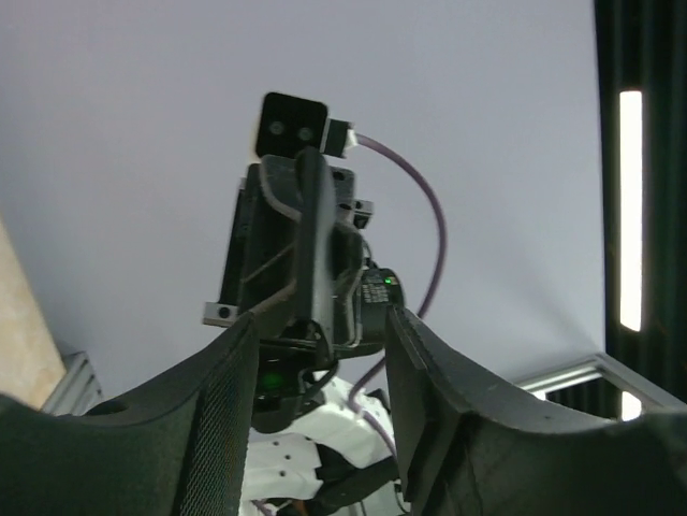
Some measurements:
the spot at [60, 230] distance from lens (centimeters) = 67.0
farther from viewpoint the spot at [2, 162] vs the spot at [261, 325] = spot at [2, 162]
the spot at [2, 162] to the spot at [275, 97] dist (centimeters) = 56.0
depth at the spot at [438, 411] (centimeters) = 8.9
estimated 3D distance, the spot at [438, 411] to the spot at [288, 457] (centimeters) = 47.8
